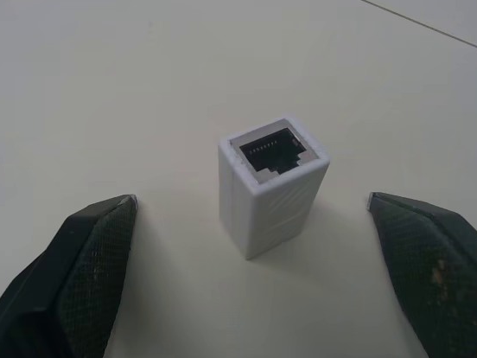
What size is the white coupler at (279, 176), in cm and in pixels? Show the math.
Real size ≈ 3.1 cm
Opposite edges: (219, 208), (326, 153)
Size in the image = √((326 - 219)² + (208 - 153)²) = 120 px
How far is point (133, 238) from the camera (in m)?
0.092
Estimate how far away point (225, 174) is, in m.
0.082
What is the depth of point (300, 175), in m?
0.074
